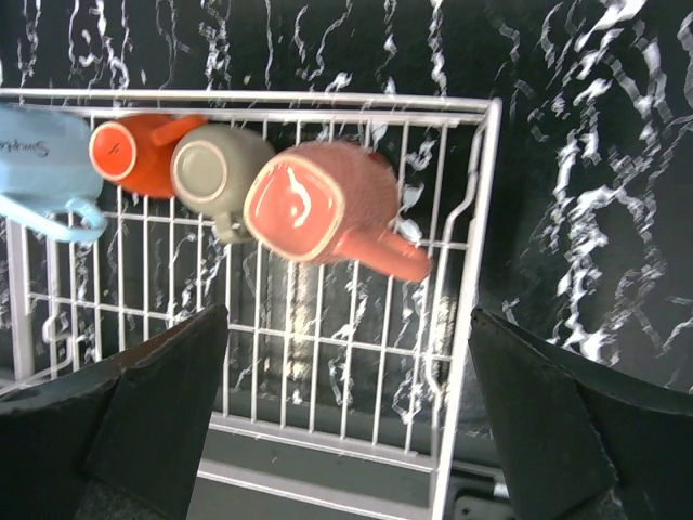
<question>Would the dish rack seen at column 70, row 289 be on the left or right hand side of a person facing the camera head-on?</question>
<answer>right</answer>
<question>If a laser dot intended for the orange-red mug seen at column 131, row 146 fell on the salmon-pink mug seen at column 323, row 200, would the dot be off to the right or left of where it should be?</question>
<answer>right</answer>
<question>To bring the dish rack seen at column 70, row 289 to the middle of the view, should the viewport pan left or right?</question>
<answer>left</answer>
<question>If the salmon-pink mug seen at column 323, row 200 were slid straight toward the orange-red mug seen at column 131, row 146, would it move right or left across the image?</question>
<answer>left</answer>
